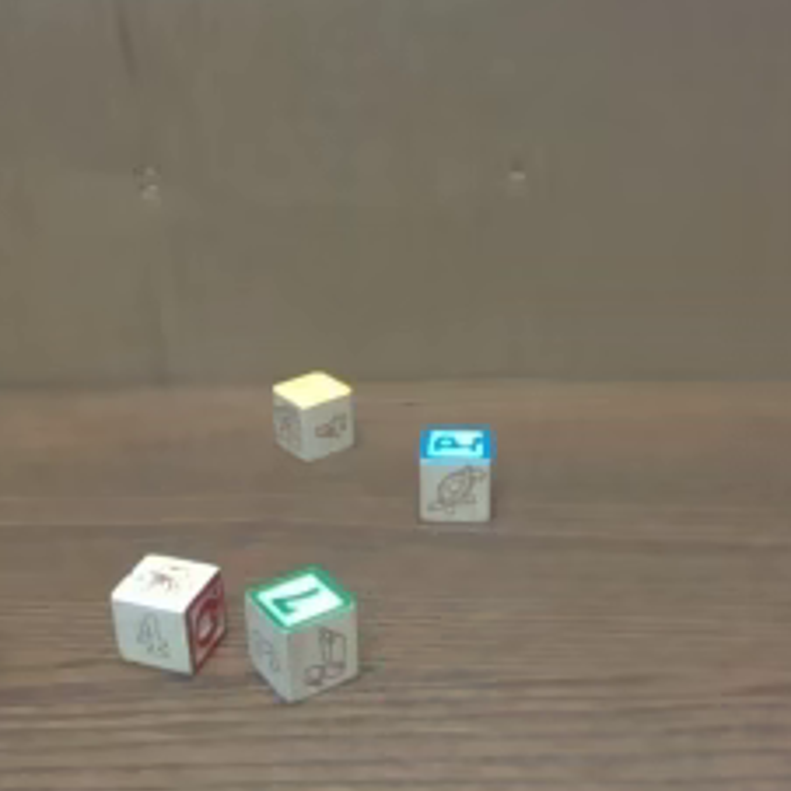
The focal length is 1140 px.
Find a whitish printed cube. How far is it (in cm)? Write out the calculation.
Position in the image: (169, 600)
Endpoints: (114, 605), (225, 624)
Size in the image = sqrt((225 - 114)**2 + (624 - 605)**2) = 113 px
Physical size ~ 4.1 cm
Distance from the camera = focal length * physical size / size in the image = 1140 * 4.1 / 113 = 41.4 cm
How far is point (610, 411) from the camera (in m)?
0.580
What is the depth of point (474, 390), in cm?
61.5
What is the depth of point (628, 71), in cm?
54.8
